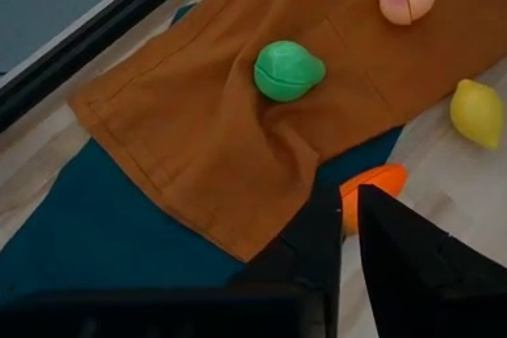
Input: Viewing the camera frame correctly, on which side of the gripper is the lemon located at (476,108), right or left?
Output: right
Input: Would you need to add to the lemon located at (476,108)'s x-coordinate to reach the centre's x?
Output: no
